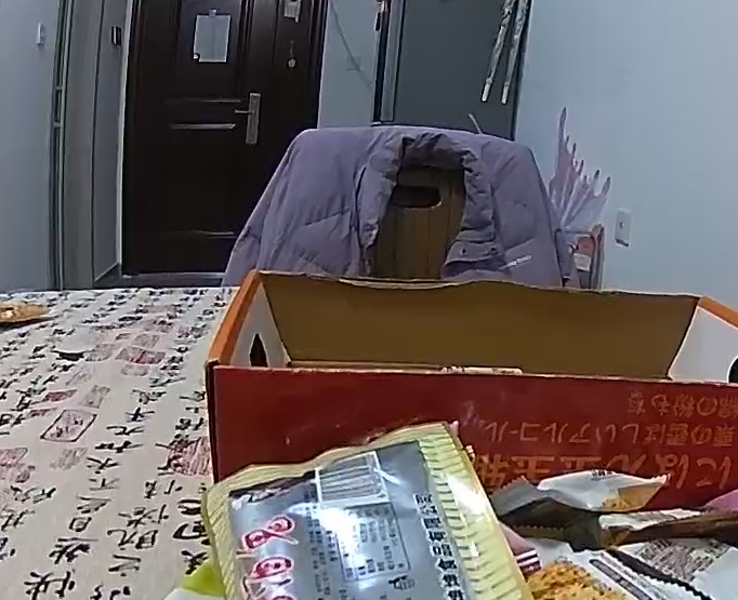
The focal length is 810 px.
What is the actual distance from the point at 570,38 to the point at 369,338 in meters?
2.390

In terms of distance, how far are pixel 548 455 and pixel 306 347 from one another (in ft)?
0.819

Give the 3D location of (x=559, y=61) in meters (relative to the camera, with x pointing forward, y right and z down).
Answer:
(2.733, 0.639, -0.865)

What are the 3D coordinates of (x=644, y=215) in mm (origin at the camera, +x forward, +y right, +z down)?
(2017, 701, -236)

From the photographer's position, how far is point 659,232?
1915 mm

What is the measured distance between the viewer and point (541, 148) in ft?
9.550

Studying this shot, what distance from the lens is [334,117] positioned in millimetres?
4898

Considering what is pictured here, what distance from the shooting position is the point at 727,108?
1.608 m

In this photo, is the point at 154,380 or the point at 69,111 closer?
the point at 154,380

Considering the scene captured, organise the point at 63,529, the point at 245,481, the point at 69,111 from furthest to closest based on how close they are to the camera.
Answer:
the point at 69,111, the point at 63,529, the point at 245,481

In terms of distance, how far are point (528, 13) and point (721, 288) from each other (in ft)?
6.297

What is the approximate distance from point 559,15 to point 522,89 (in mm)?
489

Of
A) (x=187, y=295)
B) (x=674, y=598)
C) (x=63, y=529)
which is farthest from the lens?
(x=187, y=295)

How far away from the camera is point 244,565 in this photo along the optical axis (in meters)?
0.229

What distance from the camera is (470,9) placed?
316.8cm

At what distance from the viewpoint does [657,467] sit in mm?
351

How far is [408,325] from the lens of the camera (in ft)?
1.838

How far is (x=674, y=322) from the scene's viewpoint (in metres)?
0.570

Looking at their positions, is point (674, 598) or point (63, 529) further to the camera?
point (63, 529)

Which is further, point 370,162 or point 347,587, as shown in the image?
point 370,162

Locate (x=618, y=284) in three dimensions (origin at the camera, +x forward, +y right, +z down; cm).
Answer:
(216.4, 68.0, -5.4)

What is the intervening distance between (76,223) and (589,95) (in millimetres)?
2666

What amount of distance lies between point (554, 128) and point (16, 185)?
203.8 cm
